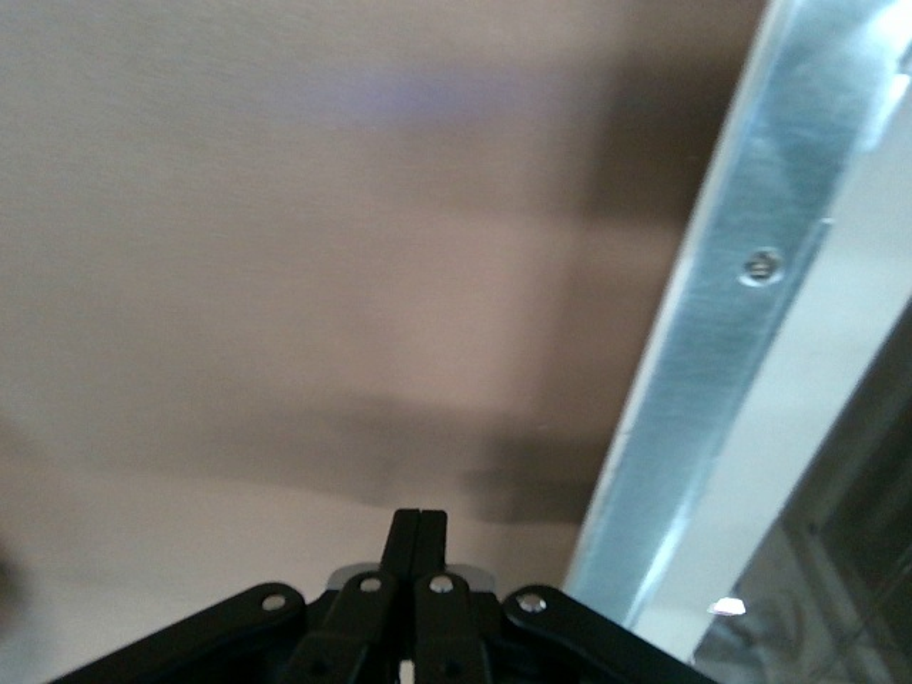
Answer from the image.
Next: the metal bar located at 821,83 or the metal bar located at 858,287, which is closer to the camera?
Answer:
the metal bar located at 821,83
